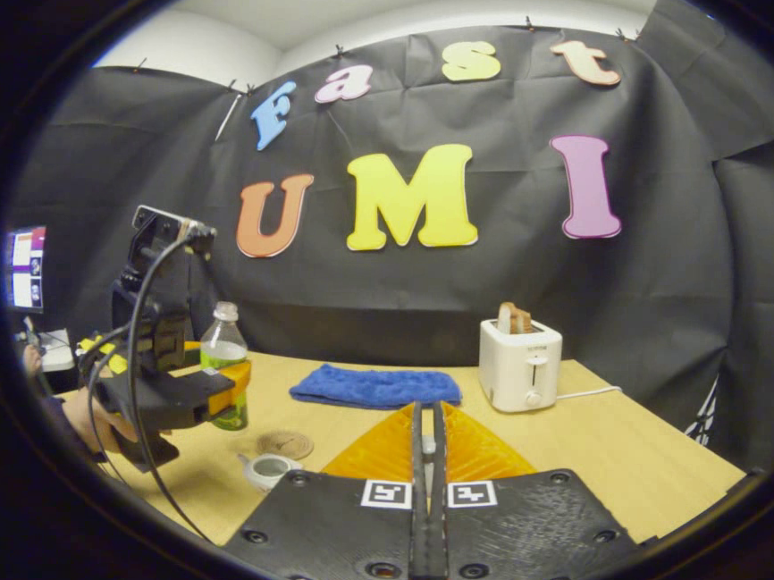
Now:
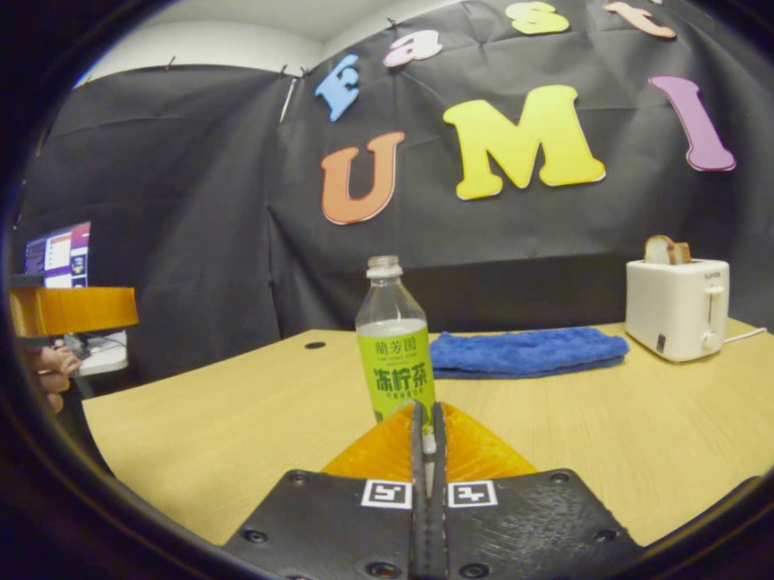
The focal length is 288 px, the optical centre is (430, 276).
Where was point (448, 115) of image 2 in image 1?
[351, 167]
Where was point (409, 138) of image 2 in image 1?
[317, 183]
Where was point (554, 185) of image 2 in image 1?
[429, 246]
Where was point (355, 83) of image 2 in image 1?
[285, 114]
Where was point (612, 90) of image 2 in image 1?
[511, 150]
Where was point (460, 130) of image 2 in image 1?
[359, 183]
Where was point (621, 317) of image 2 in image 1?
[477, 365]
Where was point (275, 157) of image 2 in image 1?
[205, 177]
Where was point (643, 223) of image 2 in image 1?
[503, 287]
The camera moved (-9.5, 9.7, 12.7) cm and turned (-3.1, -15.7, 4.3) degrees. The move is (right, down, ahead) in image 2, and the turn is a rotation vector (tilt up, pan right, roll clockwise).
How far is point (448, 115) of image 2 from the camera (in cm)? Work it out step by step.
Match in image 1: (351, 167)
Lens distortion: too large to triangulate
Depth by eye ≈ 71.2 cm
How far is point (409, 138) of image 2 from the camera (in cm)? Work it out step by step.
Match in image 1: (317, 183)
Lens distortion: too large to triangulate
Depth by eye ≈ 77.6 cm
